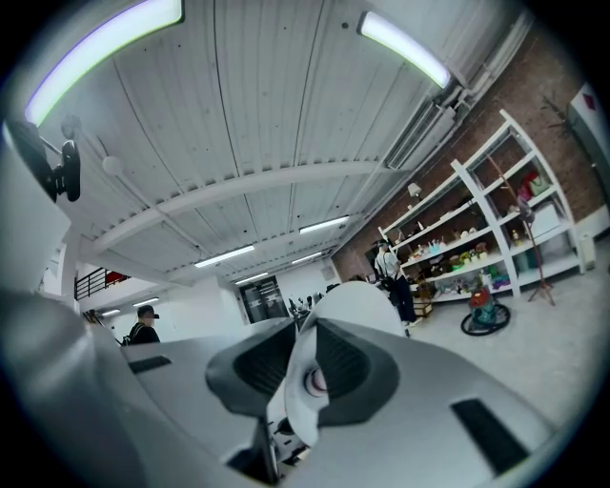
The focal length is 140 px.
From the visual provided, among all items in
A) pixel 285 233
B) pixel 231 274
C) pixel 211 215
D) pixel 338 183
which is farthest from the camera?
pixel 231 274

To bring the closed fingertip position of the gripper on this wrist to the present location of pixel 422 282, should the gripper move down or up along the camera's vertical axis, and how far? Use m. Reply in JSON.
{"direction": "down", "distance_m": 0.598}

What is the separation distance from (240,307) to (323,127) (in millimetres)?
5383

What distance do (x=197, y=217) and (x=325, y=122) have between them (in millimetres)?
2128

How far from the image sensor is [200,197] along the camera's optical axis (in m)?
1.370

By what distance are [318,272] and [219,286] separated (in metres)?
3.384

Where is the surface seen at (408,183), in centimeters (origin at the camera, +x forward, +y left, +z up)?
(250.7, -213.7, 137.7)

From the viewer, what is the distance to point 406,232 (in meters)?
2.915

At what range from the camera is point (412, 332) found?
5.908ft

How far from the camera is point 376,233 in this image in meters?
3.883

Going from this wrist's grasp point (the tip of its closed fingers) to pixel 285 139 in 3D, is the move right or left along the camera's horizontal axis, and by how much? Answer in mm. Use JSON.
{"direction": "left", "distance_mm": 234}

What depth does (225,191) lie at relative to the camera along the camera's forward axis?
1.454 metres

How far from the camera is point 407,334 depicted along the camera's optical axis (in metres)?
1.741

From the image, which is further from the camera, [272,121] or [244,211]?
[244,211]

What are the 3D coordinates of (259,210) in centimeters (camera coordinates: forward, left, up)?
(231.5, 81.2, 64.9)

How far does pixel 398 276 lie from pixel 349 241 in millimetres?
3085

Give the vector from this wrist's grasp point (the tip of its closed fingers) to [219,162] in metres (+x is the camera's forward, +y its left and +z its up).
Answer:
(1.147, 0.933, 0.973)

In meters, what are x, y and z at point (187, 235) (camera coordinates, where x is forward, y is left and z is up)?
(1.990, 2.028, 0.210)

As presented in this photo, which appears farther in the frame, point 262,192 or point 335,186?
point 335,186

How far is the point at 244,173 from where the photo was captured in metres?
1.539

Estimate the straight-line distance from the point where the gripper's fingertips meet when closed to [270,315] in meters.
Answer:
4.962

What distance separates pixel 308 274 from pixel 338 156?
396.1 centimetres

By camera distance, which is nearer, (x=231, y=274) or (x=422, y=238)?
(x=422, y=238)

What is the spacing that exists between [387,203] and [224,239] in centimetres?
384.2

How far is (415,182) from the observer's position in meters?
2.350

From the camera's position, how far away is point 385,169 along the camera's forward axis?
214.6cm

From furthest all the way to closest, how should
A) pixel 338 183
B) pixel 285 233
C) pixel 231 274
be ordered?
1. pixel 231 274
2. pixel 285 233
3. pixel 338 183
